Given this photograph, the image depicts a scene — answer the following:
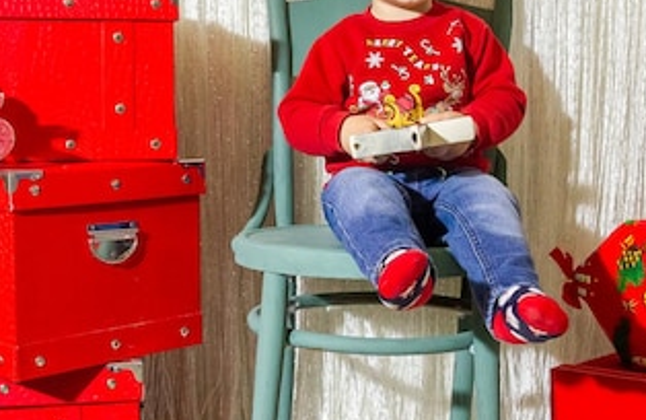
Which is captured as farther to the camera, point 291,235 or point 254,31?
point 254,31

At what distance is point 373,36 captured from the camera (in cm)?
140

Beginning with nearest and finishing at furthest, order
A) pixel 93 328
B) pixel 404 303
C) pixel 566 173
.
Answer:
pixel 404 303 < pixel 93 328 < pixel 566 173

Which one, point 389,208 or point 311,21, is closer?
point 389,208

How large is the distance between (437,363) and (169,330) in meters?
0.45

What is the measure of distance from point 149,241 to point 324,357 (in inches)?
16.0

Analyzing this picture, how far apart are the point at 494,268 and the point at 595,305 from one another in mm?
274

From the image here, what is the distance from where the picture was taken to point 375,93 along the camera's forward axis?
1.37 metres

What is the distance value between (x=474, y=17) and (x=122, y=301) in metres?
0.57

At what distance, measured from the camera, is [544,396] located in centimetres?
162

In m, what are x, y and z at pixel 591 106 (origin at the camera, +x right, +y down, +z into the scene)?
(0.38, -0.15, 1.59)

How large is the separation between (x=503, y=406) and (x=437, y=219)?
1.38 feet

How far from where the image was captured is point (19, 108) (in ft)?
4.55

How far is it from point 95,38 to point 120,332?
1.21 feet

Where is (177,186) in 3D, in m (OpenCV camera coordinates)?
(-0.18, -0.03, 1.41)

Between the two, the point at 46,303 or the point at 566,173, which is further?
the point at 566,173

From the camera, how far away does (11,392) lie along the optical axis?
133 cm

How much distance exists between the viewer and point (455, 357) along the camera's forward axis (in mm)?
1543

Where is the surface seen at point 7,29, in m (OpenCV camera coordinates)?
(-0.39, -0.22, 1.38)

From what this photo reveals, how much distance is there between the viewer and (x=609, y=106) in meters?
1.59

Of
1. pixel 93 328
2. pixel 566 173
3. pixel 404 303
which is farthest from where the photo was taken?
pixel 566 173

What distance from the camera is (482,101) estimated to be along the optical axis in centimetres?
132

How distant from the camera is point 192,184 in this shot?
1.43 m
